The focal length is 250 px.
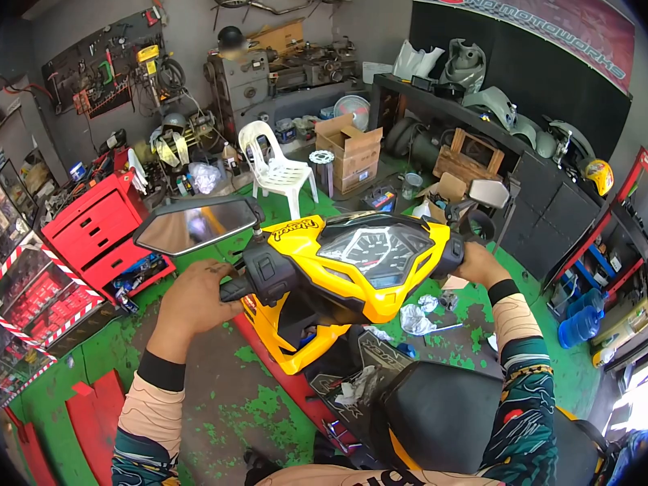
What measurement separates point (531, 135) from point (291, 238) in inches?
71.51

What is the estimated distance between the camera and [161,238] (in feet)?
1.712

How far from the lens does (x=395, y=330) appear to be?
1439mm

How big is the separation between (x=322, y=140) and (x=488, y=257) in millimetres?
1829

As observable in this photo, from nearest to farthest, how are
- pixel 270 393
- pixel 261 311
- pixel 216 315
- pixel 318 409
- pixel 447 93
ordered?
pixel 216 315 < pixel 261 311 < pixel 318 409 < pixel 270 393 < pixel 447 93

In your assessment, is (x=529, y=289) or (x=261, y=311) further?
(x=529, y=289)

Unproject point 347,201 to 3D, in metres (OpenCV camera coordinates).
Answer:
(0.214, -0.381, 2.244)

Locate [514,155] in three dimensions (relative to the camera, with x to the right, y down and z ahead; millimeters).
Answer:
(1454, -654, 1396)

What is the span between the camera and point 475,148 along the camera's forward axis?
5.539 ft

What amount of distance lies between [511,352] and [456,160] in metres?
1.912

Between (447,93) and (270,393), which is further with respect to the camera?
(447,93)

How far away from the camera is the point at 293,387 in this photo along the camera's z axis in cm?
109.9

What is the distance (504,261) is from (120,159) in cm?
316.6

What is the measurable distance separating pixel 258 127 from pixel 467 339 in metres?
2.104

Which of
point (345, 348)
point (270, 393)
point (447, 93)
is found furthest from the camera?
point (447, 93)

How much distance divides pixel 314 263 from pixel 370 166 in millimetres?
2045

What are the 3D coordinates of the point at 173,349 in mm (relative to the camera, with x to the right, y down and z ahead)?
(-183, 132, 244)

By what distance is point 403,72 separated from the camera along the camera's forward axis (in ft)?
5.943

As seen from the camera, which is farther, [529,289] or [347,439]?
[529,289]

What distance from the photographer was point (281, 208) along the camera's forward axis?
2.008 m

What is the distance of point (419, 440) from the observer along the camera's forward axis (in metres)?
0.443

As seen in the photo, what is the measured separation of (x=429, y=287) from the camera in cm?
160.3

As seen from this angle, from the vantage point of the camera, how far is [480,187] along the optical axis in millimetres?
423
